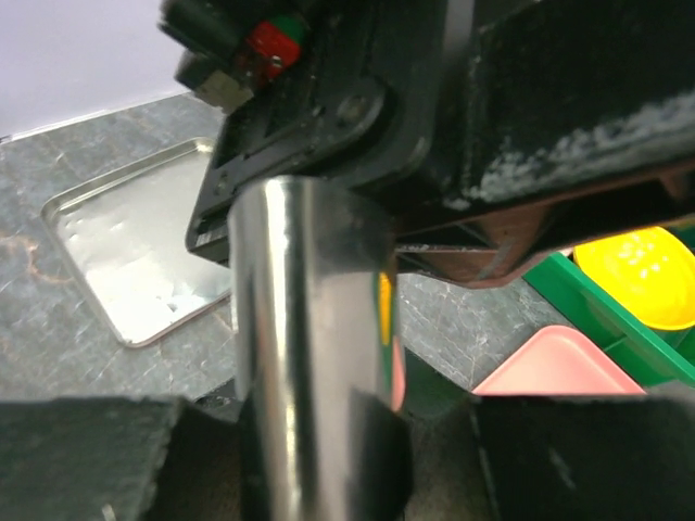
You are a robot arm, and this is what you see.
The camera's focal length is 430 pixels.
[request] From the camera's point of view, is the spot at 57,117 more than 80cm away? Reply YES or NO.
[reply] NO
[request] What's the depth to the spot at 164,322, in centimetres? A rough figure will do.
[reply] 36
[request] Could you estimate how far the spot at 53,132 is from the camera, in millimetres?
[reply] 465
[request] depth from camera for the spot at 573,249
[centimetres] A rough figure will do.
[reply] 39
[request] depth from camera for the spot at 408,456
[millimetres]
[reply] 63
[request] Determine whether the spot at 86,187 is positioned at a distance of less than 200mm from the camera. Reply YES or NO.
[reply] NO
